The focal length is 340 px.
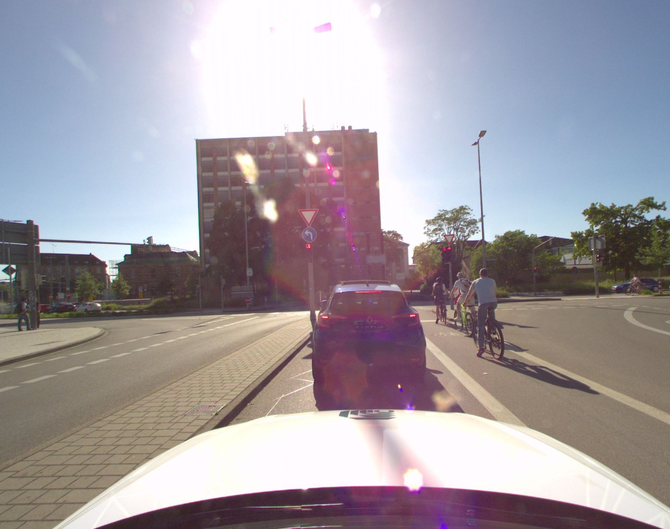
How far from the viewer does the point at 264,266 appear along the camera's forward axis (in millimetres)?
50552

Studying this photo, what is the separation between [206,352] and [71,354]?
170 inches

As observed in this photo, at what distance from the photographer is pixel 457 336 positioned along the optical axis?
911cm

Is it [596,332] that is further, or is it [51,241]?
[51,241]

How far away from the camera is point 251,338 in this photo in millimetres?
10053

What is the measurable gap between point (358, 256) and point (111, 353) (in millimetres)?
71430

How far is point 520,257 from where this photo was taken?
39.2 m

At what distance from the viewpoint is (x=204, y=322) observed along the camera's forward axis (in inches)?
710

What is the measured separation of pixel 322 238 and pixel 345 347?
52.2m

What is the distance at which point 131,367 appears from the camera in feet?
23.4

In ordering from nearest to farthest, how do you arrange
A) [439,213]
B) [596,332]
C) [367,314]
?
1. [367,314]
2. [596,332]
3. [439,213]

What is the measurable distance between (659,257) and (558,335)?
38091 mm

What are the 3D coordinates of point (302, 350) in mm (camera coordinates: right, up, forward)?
(-710, -1961, 7705)

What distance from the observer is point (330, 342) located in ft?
16.3

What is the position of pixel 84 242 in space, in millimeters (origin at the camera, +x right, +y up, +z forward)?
(-16180, 1369, 23530)

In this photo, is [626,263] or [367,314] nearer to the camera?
[367,314]

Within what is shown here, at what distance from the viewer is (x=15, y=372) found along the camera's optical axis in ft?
25.4

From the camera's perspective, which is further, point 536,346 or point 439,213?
point 439,213

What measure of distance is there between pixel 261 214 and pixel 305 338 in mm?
46535

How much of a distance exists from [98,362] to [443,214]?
6384 cm

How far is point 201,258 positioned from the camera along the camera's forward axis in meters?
82.2

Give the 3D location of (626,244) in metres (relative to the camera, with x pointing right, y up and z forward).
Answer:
(36.10, 2.45, 39.02)

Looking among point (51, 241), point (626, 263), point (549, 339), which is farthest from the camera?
point (626, 263)
